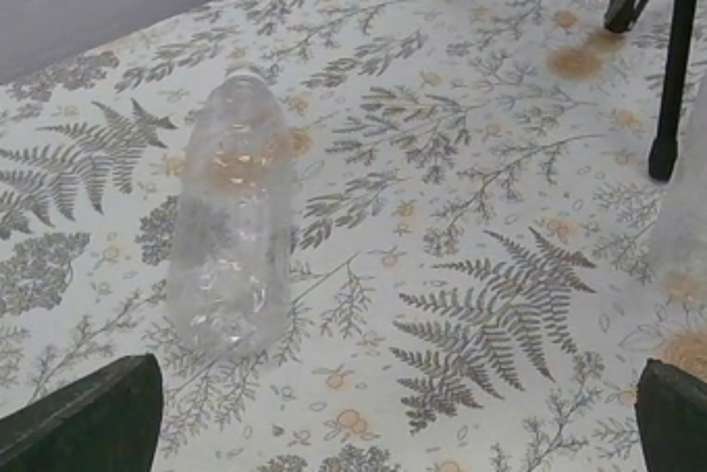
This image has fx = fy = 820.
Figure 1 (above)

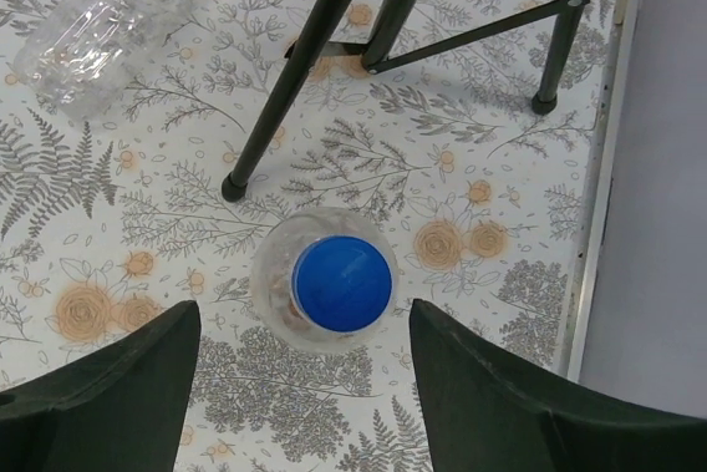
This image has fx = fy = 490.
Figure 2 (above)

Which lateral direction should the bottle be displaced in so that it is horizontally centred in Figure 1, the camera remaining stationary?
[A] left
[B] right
B
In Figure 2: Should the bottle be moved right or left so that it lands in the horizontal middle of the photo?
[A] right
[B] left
A
